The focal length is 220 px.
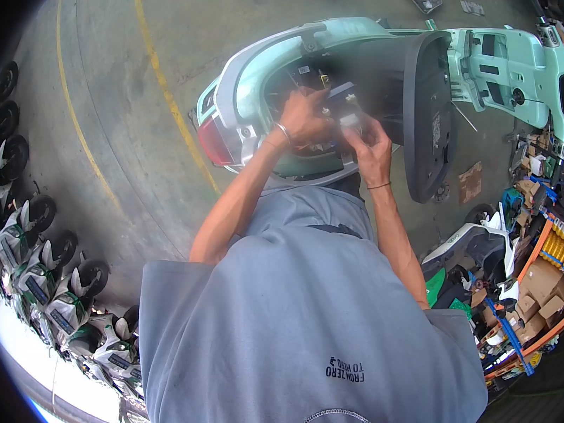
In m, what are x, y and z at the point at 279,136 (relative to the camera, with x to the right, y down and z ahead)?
(-0.006, -0.126, 0.352)

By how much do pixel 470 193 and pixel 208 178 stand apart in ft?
7.802

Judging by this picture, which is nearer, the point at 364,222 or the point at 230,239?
the point at 230,239

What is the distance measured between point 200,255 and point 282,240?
14.6cm

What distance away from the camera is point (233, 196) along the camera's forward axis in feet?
1.116

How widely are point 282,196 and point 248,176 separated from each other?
0.085 metres

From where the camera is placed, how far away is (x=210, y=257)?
0.324 meters

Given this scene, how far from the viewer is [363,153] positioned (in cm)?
34.8

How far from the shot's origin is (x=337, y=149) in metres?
0.521

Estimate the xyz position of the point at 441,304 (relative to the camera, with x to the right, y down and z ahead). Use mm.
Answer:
(1074, 647, 1088)

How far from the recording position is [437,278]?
1.254m

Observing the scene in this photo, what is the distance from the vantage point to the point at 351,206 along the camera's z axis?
449 mm

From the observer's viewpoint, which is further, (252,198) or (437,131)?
(252,198)

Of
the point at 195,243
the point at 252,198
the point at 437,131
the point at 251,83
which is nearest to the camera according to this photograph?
the point at 437,131

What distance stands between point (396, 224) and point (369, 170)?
4.43 inches

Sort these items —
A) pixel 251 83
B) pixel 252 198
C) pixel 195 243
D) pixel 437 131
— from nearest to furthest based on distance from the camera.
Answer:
pixel 437 131
pixel 195 243
pixel 252 198
pixel 251 83

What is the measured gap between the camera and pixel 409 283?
0.340 metres

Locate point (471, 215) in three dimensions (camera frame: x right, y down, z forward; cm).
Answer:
(195.0, 4.9, 161.7)

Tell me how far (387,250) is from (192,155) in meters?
1.217

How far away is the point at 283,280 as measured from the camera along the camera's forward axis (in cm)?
21.8

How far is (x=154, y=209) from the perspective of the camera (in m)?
1.366

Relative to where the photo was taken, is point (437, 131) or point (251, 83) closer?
point (437, 131)

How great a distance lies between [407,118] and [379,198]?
21.2 cm
